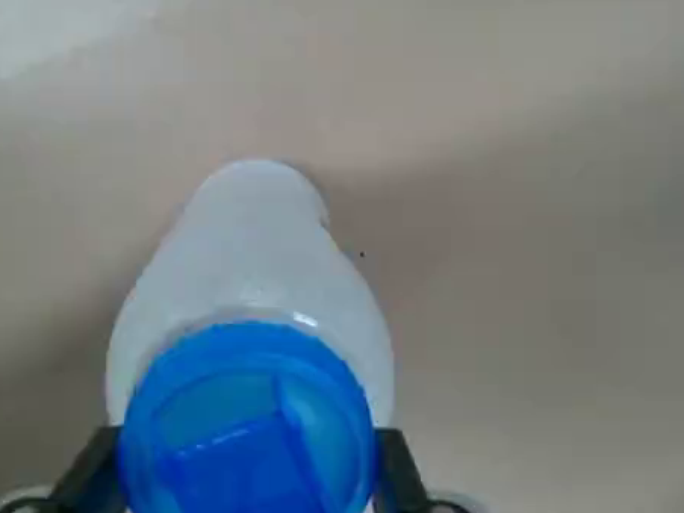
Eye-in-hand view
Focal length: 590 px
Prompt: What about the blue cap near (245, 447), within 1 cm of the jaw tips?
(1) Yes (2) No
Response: 2

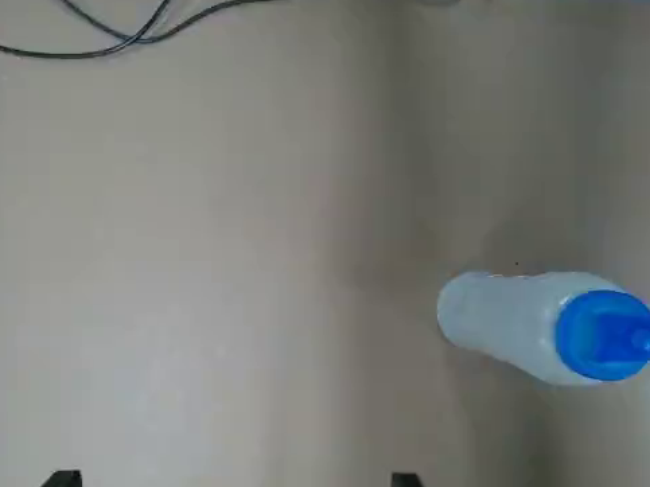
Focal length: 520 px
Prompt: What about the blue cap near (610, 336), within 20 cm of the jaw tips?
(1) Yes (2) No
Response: 2

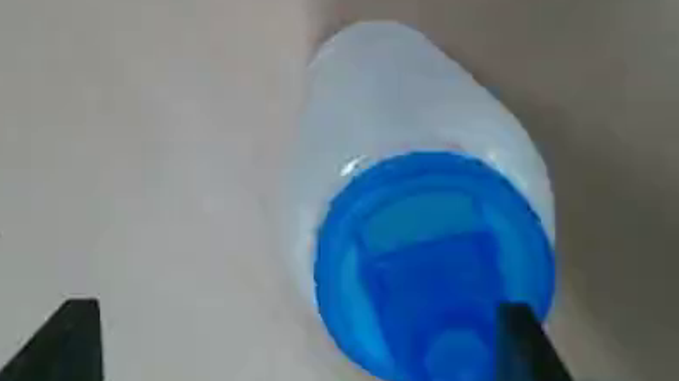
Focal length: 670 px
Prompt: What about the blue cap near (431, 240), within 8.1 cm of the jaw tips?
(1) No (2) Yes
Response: 2

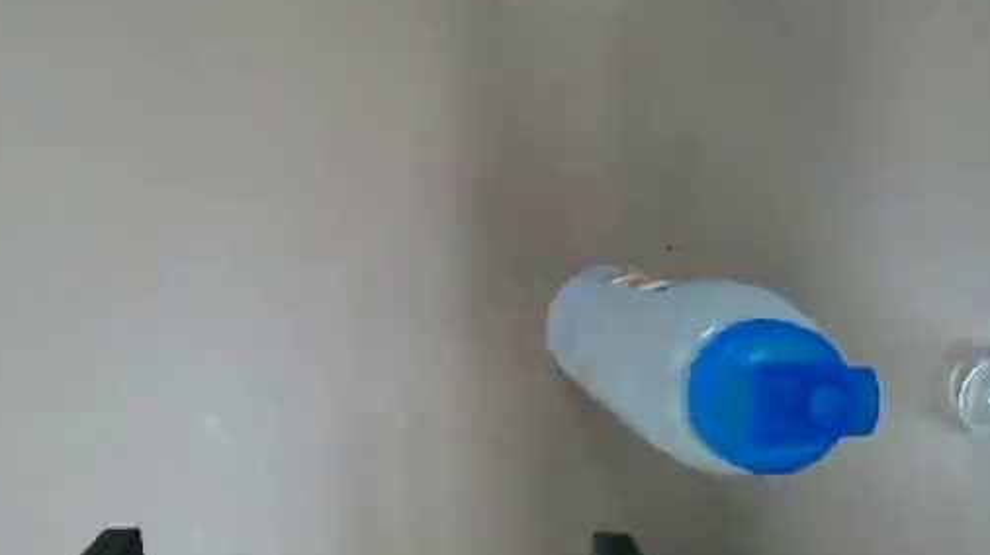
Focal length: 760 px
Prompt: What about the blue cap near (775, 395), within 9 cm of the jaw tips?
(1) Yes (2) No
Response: 2

